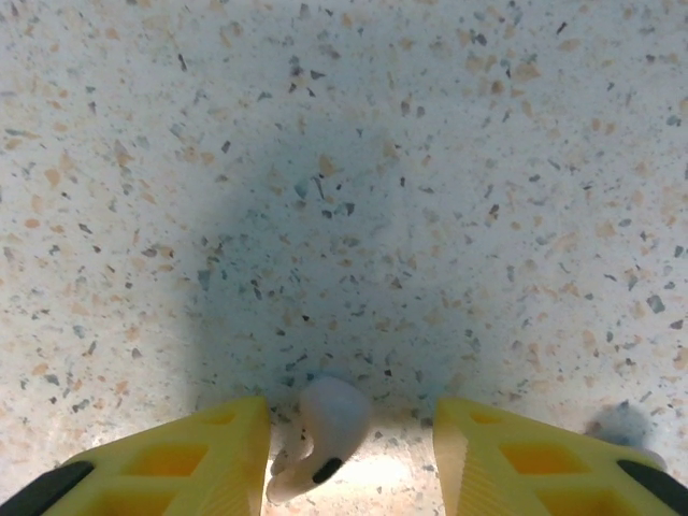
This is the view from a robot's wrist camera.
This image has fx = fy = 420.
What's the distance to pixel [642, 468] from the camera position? Roughly 0.061 m.
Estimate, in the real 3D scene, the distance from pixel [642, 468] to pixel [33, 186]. About 0.117 m.
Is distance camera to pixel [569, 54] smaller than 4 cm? No
